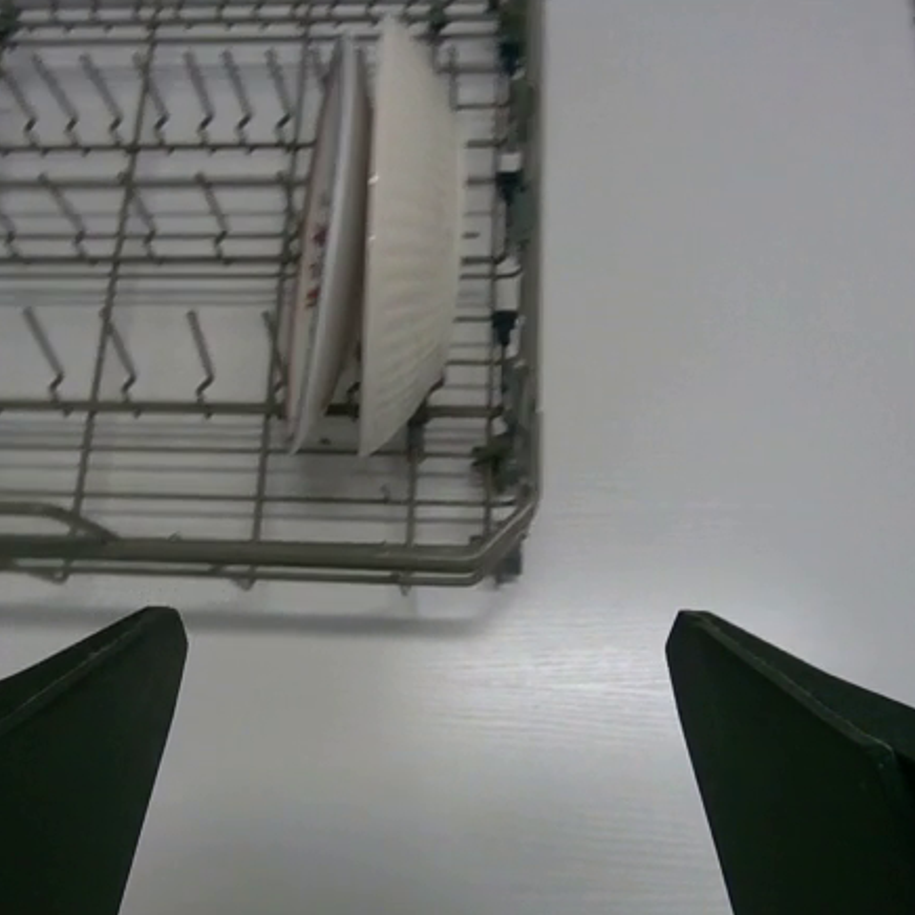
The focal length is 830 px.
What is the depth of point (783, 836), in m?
0.101
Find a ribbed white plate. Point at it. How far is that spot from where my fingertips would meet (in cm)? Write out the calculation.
Where the fingertips would meet: at (417, 629), depth ≈ 14.9 cm
Ribbed white plate: at (414, 210), depth ≈ 31.7 cm
Forward = object depth - fingertip depth = 31.7 - 14.9 = 16.8 cm
Right of the fingertips ≈ -0.4 cm
Down from the fingertips ≈ -13.7 cm
Total distance = √(forward² + right² + down²) = √(16.8² + (-0.4)² + (-13.7)²) = 21.7 cm
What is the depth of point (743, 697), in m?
0.114
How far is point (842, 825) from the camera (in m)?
0.087
